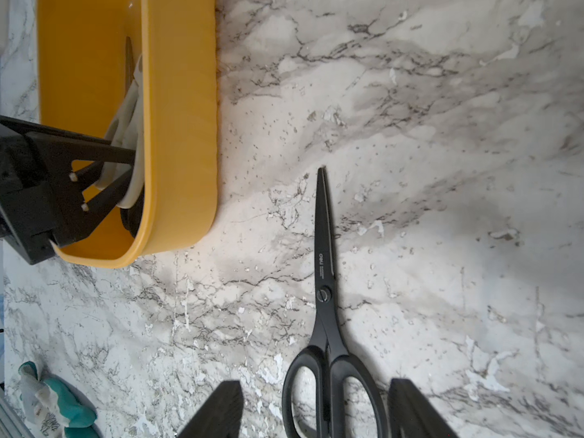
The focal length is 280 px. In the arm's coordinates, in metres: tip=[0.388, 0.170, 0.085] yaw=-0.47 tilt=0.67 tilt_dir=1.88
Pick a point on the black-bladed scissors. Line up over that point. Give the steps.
Black-bladed scissors: pixel (339, 365)
Where the gripper would land: (373, 331)
Gap right in the picture ≈ -0.018 m
Gap up in the picture ≈ -0.020 m
Picture right, in the arm's axes = (cos(yaw), sin(yaw)) = (cos(-0.47), sin(-0.47)) = (0.892, -0.453)
Picture up, in the arm's axes = (-sin(yaw), cos(yaw)) = (0.453, 0.892)
Move = gap right * picture right + gap up * picture up = -0.018 * (0.892, -0.453) + (-0.020) * (0.453, 0.892) = (-0.025, -0.010) m
New position = tip + move = (0.388, 0.170) + (-0.025, -0.010) = (0.363, 0.160) m
Length of the move = sqrt((-0.025)^2 + (-0.010)^2) = 0.027 m
Lined up to begin with (within 0.02 m)? 0.027 >= 0.02, so no
